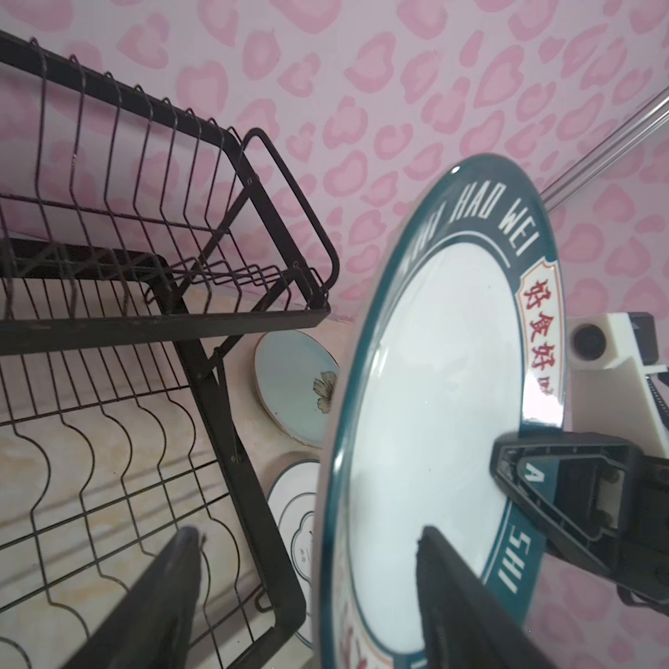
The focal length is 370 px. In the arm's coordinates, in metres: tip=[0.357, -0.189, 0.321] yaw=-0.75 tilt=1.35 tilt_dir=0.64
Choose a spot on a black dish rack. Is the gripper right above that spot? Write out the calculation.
Black dish rack: pixel (20, 437)
Spot straight below the gripper: (307, 544)
Error right in the image ≈ -0.083 m
Error up in the image ≈ 0.148 m
Image right, in the arm's axes = (cos(yaw), sin(yaw)) = (cos(-0.75), sin(-0.75)) = (0.732, -0.682)
Image up, in the arm's axes = (-sin(yaw), cos(yaw)) = (0.682, 0.732)
Move = error right × image right + error up × image up = -0.083 × (0.732, -0.682) + 0.148 × (0.682, 0.732) = (0.040, 0.165) m
New position = tip + move = (0.357, -0.189) + (0.040, 0.165) = (0.397, -0.024) m
Length of the move = √(0.040² + 0.165²) = 0.170 m
Lined up (within 0.02 m)? 0.170 ≥ 0.02, so no
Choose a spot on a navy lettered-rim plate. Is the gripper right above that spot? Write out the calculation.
Navy lettered-rim plate: pixel (451, 379)
Spot straight below the gripper: (307, 544)
Error right in the image ≈ 0.061 m
Error up in the image ≈ 0.069 m
Image right, in the arm's axes = (cos(yaw), sin(yaw)) = (cos(-0.75), sin(-0.75)) = (0.732, -0.682)
Image up, in the arm's axes = (-sin(yaw), cos(yaw)) = (0.682, 0.732)
Move = error right × image right + error up × image up = 0.061 × (0.732, -0.682) + 0.069 × (0.682, 0.732) = (0.092, 0.009) m
New position = tip + move = (0.357, -0.189) + (0.092, 0.009) = (0.449, -0.180) m
Length of the move = √(0.092² + 0.009²) = 0.092 m
Lined up (within 0.02 m)? 0.092 ≥ 0.02, so no
